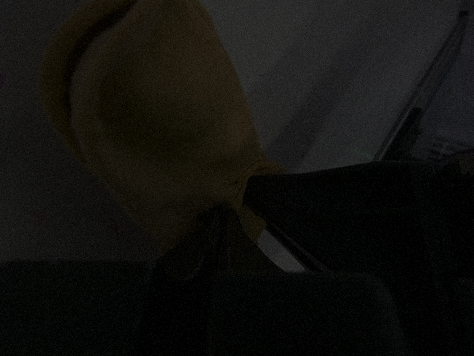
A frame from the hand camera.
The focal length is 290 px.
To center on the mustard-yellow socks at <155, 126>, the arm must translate left.
